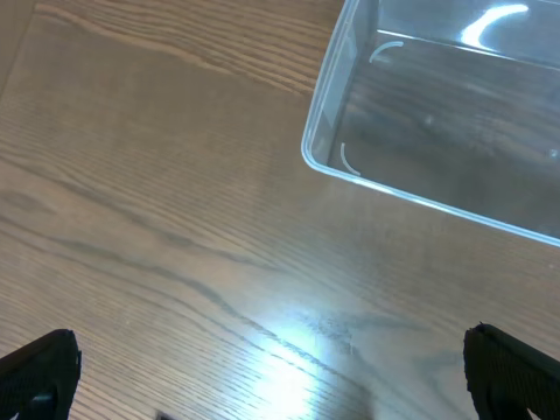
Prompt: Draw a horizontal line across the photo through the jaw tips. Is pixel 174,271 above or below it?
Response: above

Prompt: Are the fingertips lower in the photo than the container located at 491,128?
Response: yes

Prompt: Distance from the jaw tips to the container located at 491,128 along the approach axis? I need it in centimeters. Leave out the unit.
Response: 30.3

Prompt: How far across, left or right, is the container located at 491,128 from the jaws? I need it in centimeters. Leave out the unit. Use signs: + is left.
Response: -20.7

